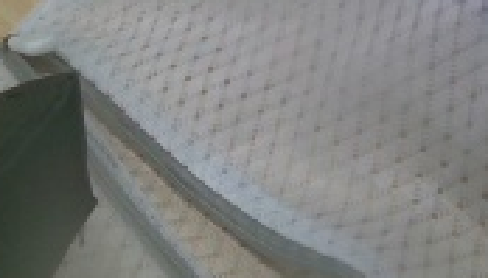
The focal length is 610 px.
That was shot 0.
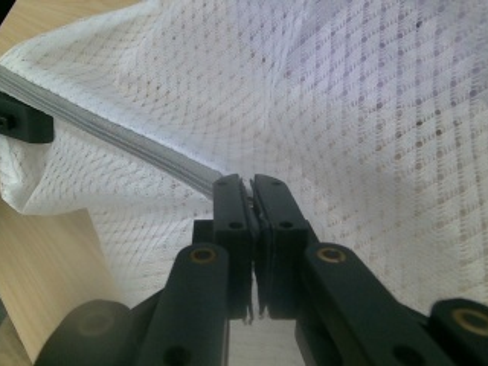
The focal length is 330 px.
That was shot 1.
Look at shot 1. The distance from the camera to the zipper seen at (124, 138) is fourteen centimetres.
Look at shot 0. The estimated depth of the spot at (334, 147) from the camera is eighteen centimetres.
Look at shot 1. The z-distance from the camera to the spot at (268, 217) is eight centimetres.
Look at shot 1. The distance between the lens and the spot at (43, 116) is fifteen centimetres.
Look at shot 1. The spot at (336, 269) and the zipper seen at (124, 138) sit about eleven centimetres from each other.
